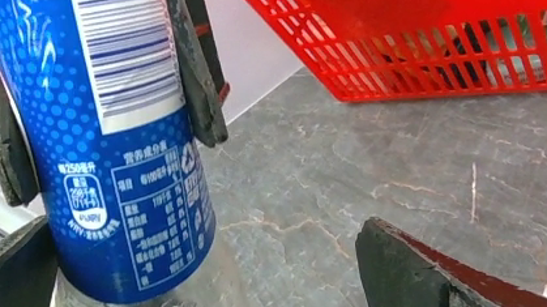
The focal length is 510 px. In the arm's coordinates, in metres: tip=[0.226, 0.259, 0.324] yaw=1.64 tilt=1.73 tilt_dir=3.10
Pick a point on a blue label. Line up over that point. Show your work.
Blue label: at (76, 16)
Going straight down, the gripper lands at: (209, 228)
Gap right in the picture ≈ 0.016 m, ignoring height (the point only appears left of the landing spot because of the viewpoint)
Gap up in the picture ≈ -0.008 m, ignoring height (the point only appears above the landing spot because of the viewpoint)
Picture right, in the arm's axes = (cos(yaw), sin(yaw)) = (cos(1.64), sin(1.64)) = (-0.069, 0.998)
Picture up, in the arm's axes = (-sin(yaw), cos(yaw)) = (-0.998, -0.069)
Move = gap right × picture right + gap up × picture up = 0.016 × (-0.069, 0.998) + (-0.008) × (-0.998, -0.069) = (0.007, 0.017) m
Goal = tip + move = (0.226, 0.259) + (0.007, 0.017) = (0.233, 0.276) m
Distance to move = √(0.007² + 0.017²) = 0.018 m
Lined up already (within 0.02 m)? 0.018 < 0.02, so yes
